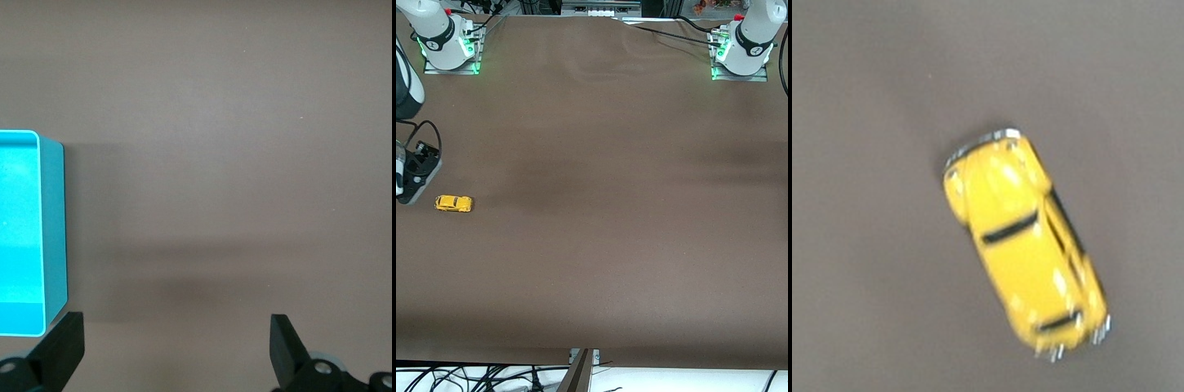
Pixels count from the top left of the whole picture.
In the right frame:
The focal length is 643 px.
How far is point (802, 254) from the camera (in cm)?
33.6
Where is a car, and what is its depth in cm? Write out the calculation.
Pixel: (1027, 267)
Edge pixels: (975, 142), (1077, 344)
Size in pixels = √((1077 - 975)² + (344 - 142)²) = 226 px
True size ≈ 10.6 cm
Depth = focal length · true size / size in pixels = 643 · 10.6 / 226 = 30.2 cm
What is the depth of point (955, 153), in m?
0.318
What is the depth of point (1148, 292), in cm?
31.8
